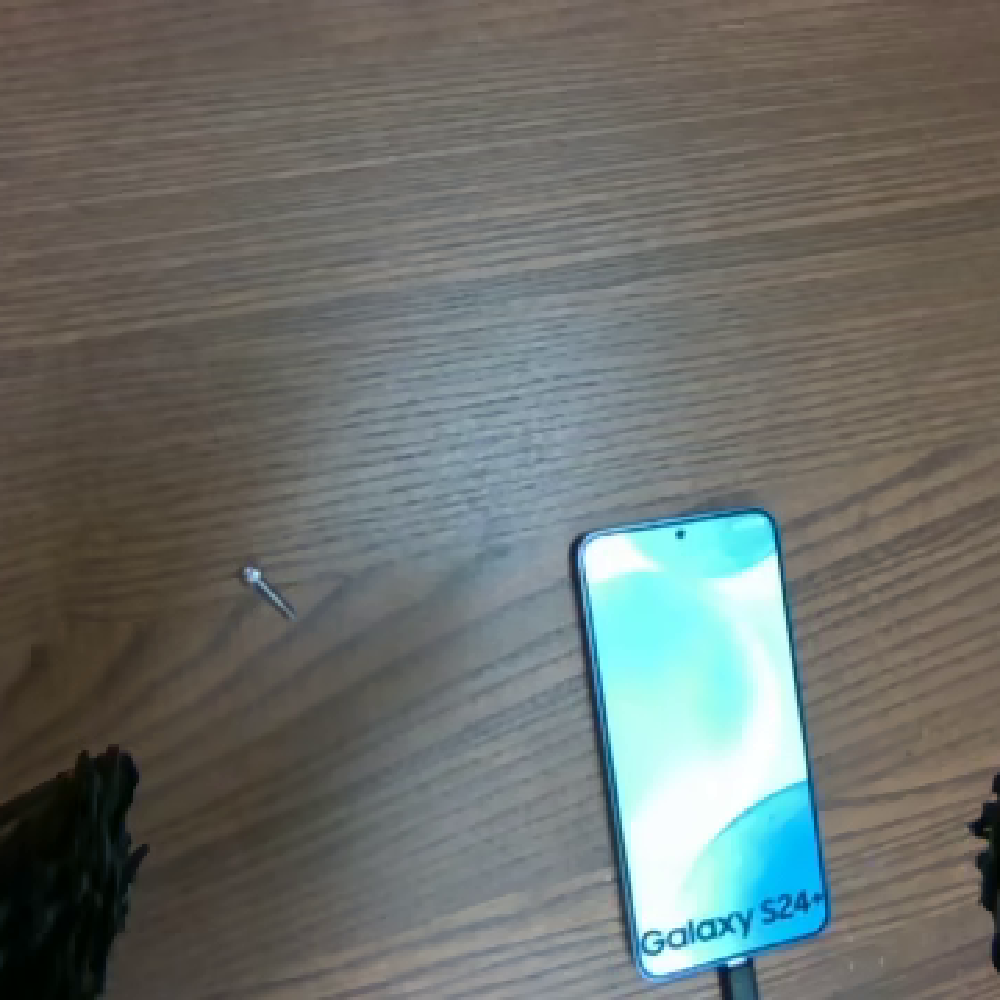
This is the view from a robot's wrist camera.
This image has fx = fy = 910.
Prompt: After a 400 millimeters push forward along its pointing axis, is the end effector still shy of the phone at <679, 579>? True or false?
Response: false

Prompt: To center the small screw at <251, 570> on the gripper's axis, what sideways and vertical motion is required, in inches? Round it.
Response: 4 to the left, then 3 down

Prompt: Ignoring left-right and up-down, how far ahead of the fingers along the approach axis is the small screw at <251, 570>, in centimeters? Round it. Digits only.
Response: 18

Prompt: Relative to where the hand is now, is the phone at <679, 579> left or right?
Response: right

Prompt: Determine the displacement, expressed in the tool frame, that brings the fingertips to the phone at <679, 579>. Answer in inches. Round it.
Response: 2 to the right, then 4 down, then 8 forward

